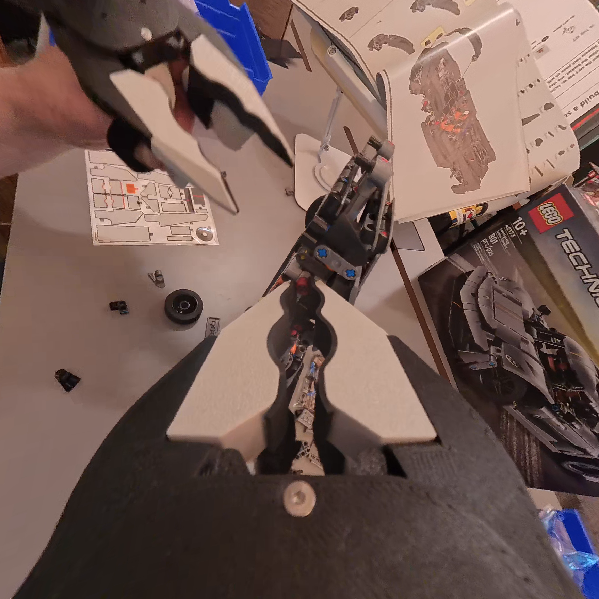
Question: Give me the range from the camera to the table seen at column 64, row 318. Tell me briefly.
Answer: 0.289 metres from the camera.

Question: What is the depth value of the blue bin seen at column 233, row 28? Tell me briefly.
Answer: 0.558 metres from the camera.

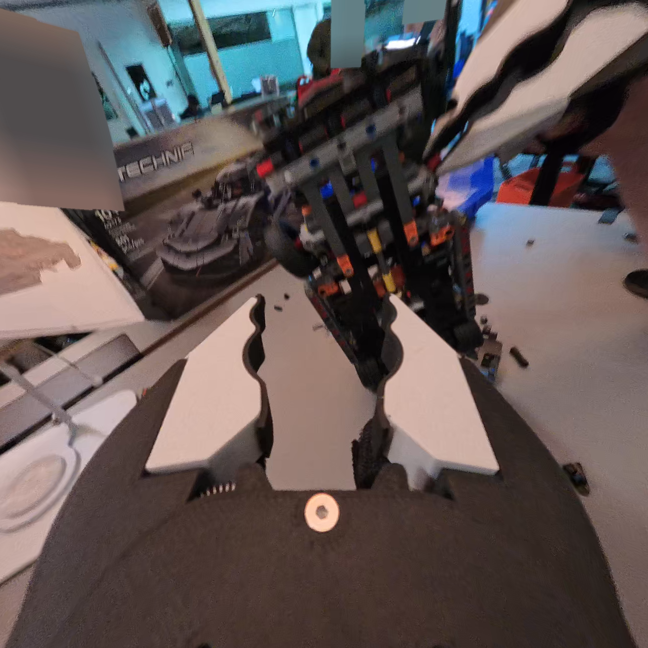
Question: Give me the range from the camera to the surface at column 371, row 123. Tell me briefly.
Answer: 0.137 metres from the camera.

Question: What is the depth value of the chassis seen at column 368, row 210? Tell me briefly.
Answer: 0.167 metres from the camera.

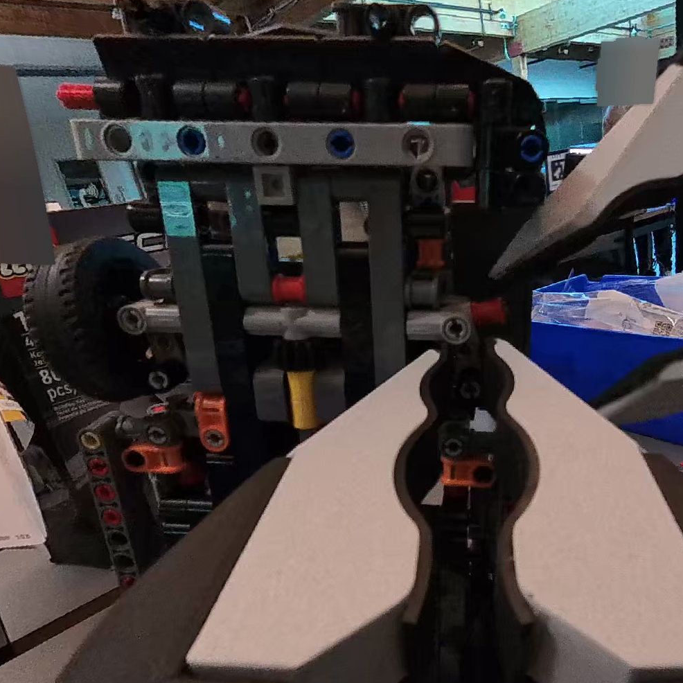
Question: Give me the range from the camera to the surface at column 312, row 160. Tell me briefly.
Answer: 0.128 metres from the camera.

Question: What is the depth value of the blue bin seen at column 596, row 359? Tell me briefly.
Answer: 0.478 metres from the camera.

